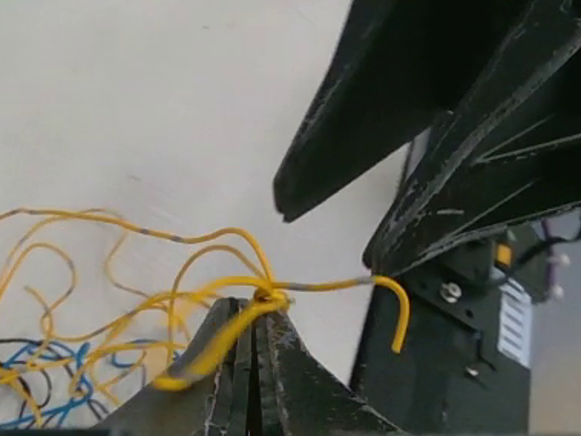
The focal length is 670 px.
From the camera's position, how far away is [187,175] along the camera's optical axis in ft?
1.34

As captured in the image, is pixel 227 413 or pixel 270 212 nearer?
pixel 227 413

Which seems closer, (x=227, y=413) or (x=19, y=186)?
(x=227, y=413)

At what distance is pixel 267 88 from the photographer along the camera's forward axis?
19.14 inches

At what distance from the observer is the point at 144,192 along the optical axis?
38.7 cm

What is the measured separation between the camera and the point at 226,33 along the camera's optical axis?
1.625 feet

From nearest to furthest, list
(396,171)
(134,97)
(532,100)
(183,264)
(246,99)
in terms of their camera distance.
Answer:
(532,100)
(183,264)
(134,97)
(246,99)
(396,171)

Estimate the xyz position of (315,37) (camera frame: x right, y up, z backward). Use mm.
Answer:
(19, 146, -547)

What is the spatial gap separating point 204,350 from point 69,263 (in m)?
0.26

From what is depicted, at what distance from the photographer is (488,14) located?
0.666 feet

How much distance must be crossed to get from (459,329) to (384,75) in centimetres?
30.1

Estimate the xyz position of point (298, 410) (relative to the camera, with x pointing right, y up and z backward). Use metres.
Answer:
(0.001, -0.024, -0.083)

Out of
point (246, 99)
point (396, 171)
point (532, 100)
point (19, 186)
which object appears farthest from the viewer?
point (396, 171)

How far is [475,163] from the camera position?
0.16 meters

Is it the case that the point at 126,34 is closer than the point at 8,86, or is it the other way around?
the point at 8,86

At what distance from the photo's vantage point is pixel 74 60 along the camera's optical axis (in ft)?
1.35

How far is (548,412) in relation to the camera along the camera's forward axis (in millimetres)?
459

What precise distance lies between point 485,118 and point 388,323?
287 mm

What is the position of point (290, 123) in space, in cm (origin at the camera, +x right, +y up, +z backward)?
(-0.1, 6.7, -47.9)

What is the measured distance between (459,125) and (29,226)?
0.843ft

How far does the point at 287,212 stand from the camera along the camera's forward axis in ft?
0.63

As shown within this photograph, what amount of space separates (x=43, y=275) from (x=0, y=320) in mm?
32

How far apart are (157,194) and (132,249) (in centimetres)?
4.2
